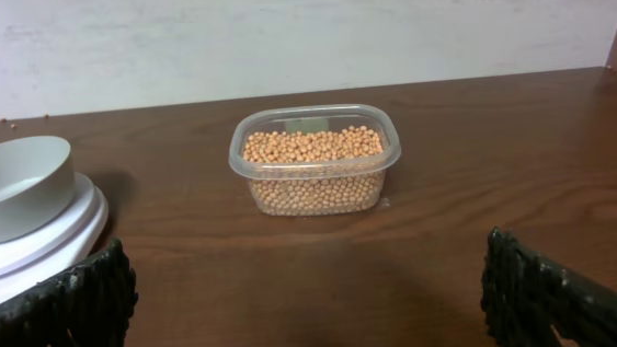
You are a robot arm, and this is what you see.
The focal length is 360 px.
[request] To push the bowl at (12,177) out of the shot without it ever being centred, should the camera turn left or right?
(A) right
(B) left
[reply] A
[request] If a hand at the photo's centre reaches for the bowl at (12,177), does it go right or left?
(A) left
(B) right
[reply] A
